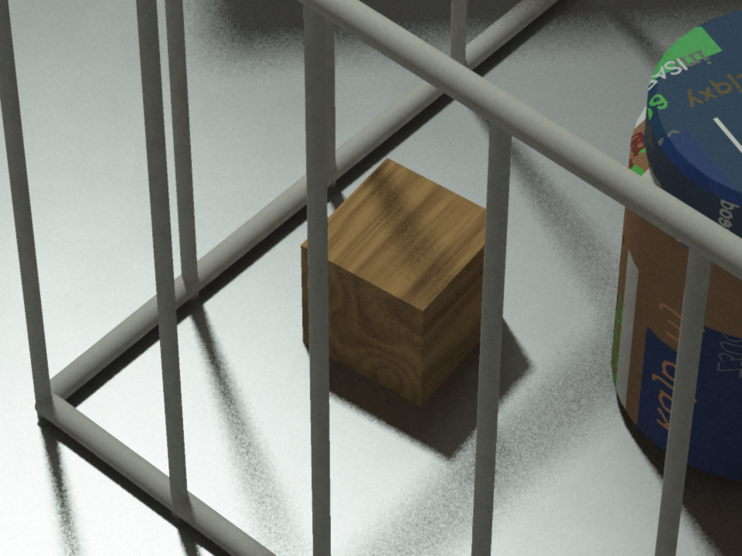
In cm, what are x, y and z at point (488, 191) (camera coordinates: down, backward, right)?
(-1.6, -62.9, 2.2)

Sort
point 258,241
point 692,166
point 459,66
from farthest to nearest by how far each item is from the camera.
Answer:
point 258,241
point 692,166
point 459,66

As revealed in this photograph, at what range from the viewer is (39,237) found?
2.850 ft

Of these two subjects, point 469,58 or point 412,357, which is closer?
point 412,357

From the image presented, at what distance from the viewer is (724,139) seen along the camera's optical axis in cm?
75.3

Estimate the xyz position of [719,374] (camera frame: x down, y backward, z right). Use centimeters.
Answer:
(2.3, -78.2, 8.3)

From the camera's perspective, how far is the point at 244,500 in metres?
0.811

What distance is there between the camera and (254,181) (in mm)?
882

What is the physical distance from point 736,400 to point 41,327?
0.169 meters

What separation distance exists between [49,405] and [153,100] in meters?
0.146

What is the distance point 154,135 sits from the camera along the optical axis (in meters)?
0.706

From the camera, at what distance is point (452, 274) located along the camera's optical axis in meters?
0.811

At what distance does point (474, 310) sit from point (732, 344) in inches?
3.31

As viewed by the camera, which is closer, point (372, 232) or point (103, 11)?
point (372, 232)

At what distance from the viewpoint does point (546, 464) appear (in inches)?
32.24

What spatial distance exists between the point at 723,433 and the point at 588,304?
7.1 centimetres

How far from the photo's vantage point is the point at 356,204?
82.7 centimetres
